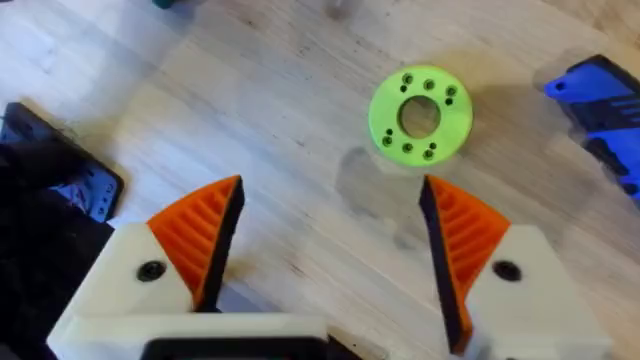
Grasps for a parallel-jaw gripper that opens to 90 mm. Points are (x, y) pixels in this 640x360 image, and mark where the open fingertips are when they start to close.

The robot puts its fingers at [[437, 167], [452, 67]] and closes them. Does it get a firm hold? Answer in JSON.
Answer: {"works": true}

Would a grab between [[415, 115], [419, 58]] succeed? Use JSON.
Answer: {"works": true}

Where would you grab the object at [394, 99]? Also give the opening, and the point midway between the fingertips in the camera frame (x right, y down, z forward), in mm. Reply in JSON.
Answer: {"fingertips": [[387, 66], [418, 115]], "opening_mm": 52, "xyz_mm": [72, -77, 335]}

